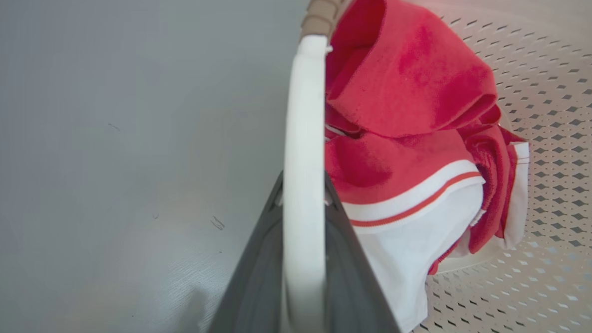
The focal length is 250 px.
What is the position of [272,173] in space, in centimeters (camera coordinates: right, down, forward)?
(-2.8, 0.9, 29.7)

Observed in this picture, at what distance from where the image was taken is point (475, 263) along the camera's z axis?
0.24m

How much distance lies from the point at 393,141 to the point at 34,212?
1.155ft

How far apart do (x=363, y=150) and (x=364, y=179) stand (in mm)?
14

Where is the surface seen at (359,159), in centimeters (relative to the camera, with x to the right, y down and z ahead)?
(2.9, -0.3, 11.4)

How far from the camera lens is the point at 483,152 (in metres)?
0.17

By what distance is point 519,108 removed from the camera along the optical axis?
0.744ft

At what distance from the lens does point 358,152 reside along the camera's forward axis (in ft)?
0.37

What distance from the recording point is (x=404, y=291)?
125 millimetres

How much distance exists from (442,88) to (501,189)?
0.13 meters

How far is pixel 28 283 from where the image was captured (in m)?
0.24

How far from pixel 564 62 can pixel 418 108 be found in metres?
0.17

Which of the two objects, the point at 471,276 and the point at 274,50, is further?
the point at 274,50

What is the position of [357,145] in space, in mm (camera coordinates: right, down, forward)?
(28, -10, 111)

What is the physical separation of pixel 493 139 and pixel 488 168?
0.02m

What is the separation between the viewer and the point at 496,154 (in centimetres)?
17.8

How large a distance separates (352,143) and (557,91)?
216mm

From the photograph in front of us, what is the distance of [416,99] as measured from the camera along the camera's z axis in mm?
114

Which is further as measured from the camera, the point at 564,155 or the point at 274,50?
the point at 274,50

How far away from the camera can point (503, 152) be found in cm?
18.2
